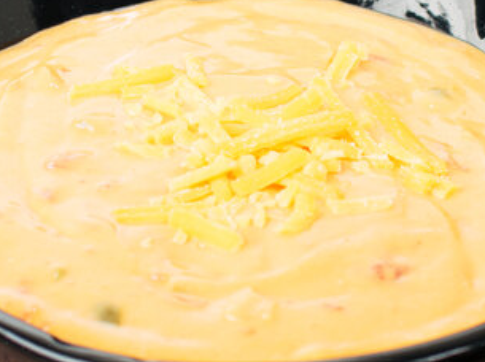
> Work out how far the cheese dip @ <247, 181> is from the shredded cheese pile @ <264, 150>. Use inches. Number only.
0.4
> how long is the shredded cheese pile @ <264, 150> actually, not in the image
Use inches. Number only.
2.6
